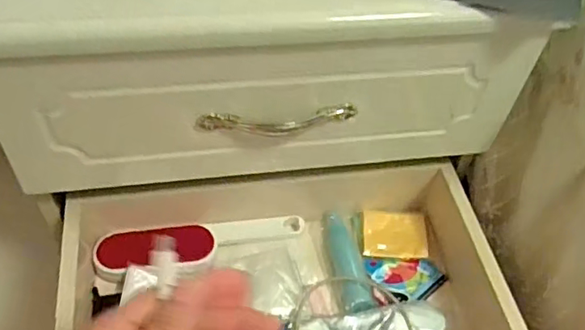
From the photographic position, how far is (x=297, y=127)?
538 mm

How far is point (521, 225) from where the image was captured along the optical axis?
579 millimetres

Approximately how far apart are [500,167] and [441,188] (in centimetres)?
6.8

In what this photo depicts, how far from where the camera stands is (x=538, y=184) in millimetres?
553

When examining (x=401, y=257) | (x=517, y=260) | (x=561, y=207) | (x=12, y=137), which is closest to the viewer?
(x=12, y=137)

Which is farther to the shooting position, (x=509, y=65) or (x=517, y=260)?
(x=517, y=260)

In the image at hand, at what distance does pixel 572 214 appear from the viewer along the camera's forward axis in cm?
51.9

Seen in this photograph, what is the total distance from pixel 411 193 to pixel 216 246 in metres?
0.236

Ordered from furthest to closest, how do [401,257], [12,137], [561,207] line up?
[401,257], [561,207], [12,137]

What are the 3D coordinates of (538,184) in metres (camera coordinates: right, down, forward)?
(0.243, 0.020, 0.553)

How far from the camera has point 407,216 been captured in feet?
2.227

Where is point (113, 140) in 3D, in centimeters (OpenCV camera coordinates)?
(-16.6, -2.3, 51.9)

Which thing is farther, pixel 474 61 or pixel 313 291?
pixel 313 291

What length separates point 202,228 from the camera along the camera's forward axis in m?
0.636

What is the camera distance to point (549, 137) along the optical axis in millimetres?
544

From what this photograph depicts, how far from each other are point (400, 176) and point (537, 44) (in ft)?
0.732

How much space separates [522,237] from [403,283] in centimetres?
13.9

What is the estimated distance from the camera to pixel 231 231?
0.648m

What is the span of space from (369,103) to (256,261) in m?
0.218

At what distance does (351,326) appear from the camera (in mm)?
588

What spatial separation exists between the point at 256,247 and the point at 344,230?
0.343ft

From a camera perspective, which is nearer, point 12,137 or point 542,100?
point 12,137

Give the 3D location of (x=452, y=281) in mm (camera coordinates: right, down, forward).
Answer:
(180, 131, 631)
